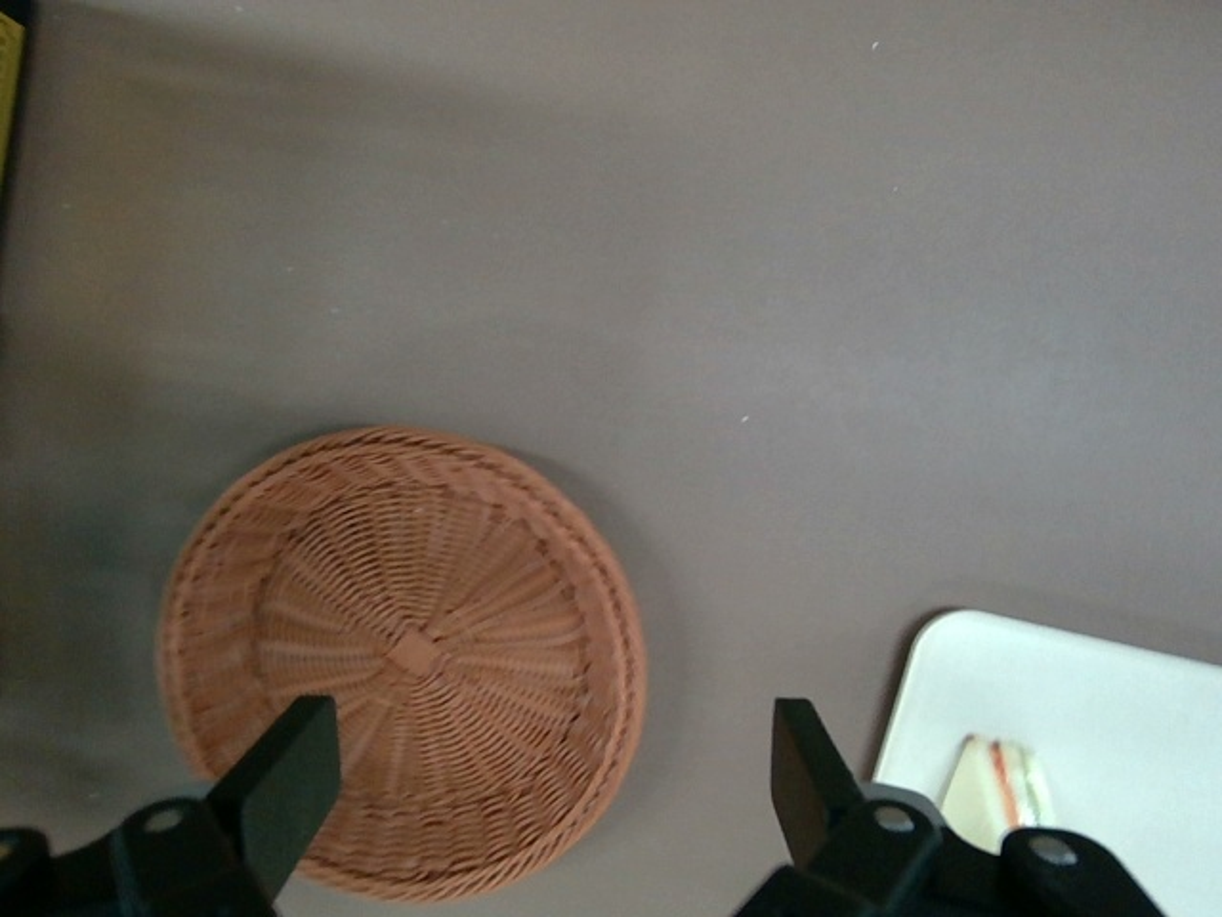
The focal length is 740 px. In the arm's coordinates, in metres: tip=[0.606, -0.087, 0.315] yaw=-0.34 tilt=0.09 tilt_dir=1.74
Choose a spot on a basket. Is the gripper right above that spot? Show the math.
Basket: at (401, 650)
Spot straight below the gripper: (615, 506)
Error right in the picture ≈ -0.137 m
Error up in the picture ≈ -0.090 m
Picture right, in the arm's axes = (cos(yaw), sin(yaw)) = (cos(-0.34), sin(-0.34)) = (0.943, -0.333)
Picture up, in the arm's axes = (-sin(yaw), cos(yaw)) = (0.333, 0.943)
Move = error right × picture right + error up × picture up = -0.137 × (0.943, -0.333) + (-0.090) × (0.333, 0.943) = (-0.159, -0.039) m
Target = tip + move = (0.606, -0.087) + (-0.159, -0.039) = (0.447, -0.126) m
Length of the move = √((-0.159)² + (-0.039)²) = 0.164 m
Lined up (within 0.02 m)? 0.164 ≥ 0.02, so no
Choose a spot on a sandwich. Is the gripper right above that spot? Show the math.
Sandwich: at (999, 788)
Spot straight below the gripper: (615, 506)
Error right in the picture ≈ 0.247 m
Error up in the picture ≈ -0.184 m
Picture right, in the arm's axes = (cos(yaw), sin(yaw)) = (cos(-0.34), sin(-0.34)) = (0.943, -0.333)
Picture up, in the arm's axes = (-sin(yaw), cos(yaw)) = (0.333, 0.943)
Move = error right × picture right + error up × picture up = 0.247 × (0.943, -0.333) + (-0.184) × (0.333, 0.943) = (0.172, -0.256) m
Target = tip + move = (0.606, -0.087) + (0.172, -0.256) = (0.778, -0.343) m
Length of the move = √(0.172² + (-0.256)²) = 0.308 m
Lined up (within 0.02 m)? 0.308 ≥ 0.02, so no
